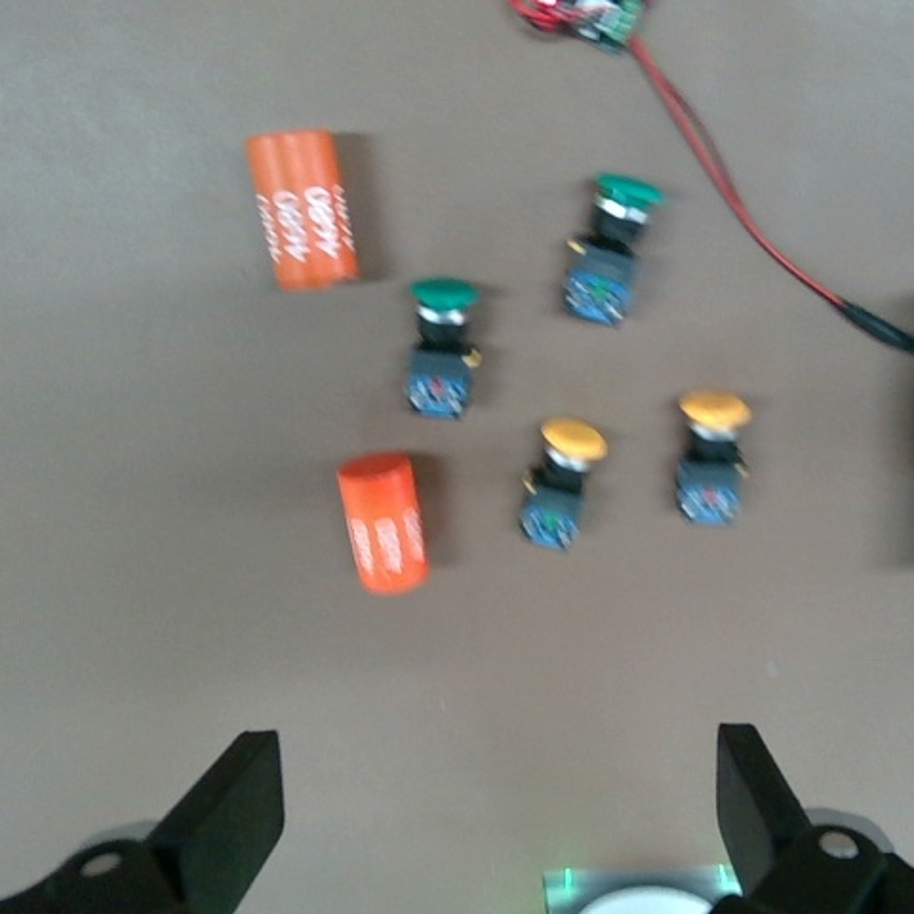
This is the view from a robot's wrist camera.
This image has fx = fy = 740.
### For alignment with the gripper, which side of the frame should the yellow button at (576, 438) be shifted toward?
left

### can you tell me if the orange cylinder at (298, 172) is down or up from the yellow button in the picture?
up

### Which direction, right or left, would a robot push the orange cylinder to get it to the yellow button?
right

